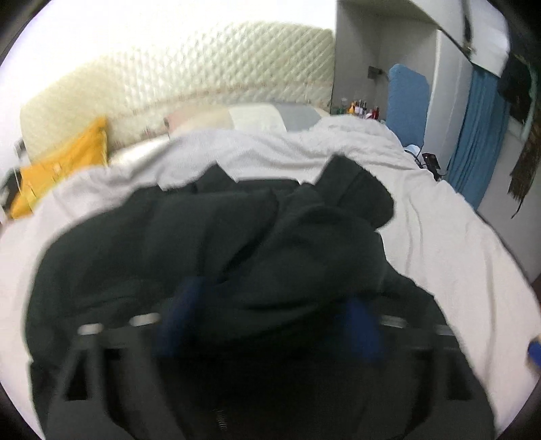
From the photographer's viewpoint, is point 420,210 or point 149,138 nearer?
point 420,210

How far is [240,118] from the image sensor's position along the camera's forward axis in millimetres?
608

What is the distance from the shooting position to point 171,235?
0.152m

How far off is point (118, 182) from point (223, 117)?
385mm

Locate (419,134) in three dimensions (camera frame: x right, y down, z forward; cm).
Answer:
(74.6, -44.1, 75.7)

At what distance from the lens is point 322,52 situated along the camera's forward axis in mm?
736

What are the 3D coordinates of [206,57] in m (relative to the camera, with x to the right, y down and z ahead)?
(-0.250, -0.676, 0.623)

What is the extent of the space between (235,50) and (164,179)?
0.652 metres

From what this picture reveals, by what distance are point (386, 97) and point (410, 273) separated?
1.133 metres

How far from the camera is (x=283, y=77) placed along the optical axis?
780 mm

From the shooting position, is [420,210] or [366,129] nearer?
[420,210]

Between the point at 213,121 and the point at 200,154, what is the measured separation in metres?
0.204

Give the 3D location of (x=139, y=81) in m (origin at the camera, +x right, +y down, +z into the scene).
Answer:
(-0.524, -0.578, 0.578)

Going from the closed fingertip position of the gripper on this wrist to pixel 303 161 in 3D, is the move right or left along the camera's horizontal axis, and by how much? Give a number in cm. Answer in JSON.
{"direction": "right", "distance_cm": 8.6}

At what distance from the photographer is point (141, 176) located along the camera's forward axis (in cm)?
42.3

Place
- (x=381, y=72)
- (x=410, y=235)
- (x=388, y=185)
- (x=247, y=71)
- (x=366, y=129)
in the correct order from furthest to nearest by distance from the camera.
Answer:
1. (x=381, y=72)
2. (x=247, y=71)
3. (x=366, y=129)
4. (x=388, y=185)
5. (x=410, y=235)

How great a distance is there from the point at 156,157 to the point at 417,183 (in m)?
0.681

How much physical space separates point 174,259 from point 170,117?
0.766 m

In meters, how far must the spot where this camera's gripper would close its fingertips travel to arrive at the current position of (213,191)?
0.230

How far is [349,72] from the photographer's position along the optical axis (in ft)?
2.830

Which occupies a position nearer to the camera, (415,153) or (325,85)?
(415,153)

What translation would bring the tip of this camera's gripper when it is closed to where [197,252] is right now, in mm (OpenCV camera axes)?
(-49, -14, 11)

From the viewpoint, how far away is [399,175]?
0.477 meters

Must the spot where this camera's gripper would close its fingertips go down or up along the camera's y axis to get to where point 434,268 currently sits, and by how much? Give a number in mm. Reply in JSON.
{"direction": "down", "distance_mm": 45}

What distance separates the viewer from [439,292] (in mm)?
244

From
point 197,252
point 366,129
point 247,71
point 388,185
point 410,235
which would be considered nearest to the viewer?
point 197,252

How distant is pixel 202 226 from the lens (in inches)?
6.19
